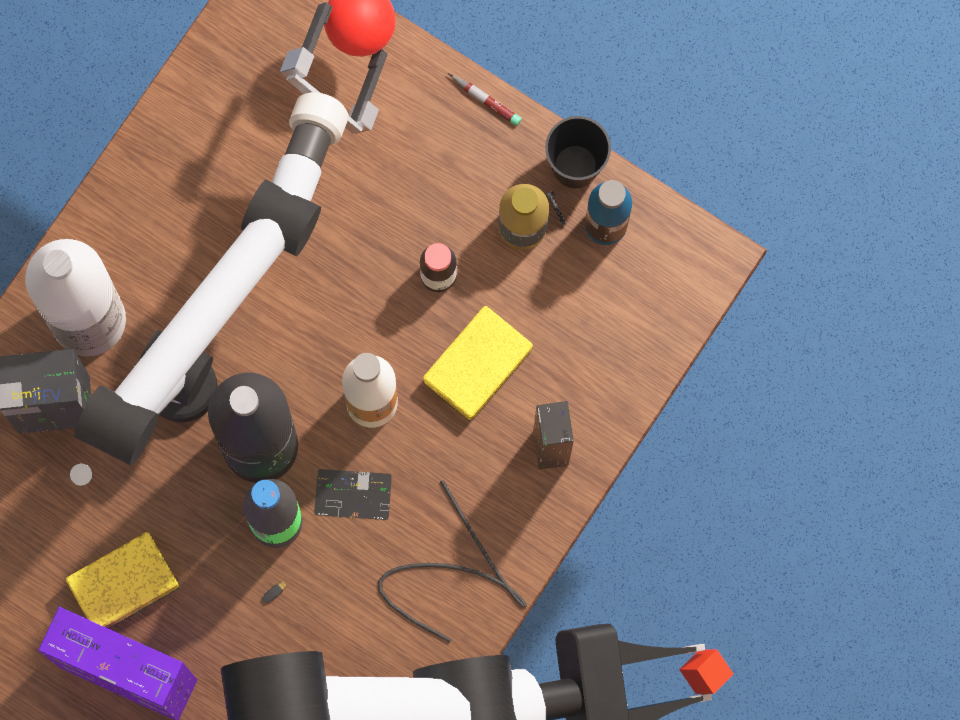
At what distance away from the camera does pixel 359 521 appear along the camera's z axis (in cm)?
389.3

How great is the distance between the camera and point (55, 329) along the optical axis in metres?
3.795

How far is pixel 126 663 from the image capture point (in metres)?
3.650

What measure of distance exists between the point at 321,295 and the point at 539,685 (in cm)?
61.1

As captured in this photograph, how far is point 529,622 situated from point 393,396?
78.2 cm

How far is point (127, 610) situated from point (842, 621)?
3.660 feet

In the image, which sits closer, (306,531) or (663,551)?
(306,531)

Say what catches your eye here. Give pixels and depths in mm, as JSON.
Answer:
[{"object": "bottle", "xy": [608, 212], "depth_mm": 3826}]

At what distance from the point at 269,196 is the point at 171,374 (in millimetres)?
238

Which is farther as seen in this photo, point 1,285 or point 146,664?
point 1,285

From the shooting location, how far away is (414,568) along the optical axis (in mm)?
3884

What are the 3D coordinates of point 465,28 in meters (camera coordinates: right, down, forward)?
(-0.020, -0.458, 4.658)

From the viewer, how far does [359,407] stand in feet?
12.431

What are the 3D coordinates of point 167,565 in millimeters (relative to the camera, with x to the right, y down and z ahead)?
(-357, 235, 3851)

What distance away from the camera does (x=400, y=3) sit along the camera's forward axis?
466.4 cm

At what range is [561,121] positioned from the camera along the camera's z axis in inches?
153.15

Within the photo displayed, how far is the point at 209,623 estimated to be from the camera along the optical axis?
3871mm
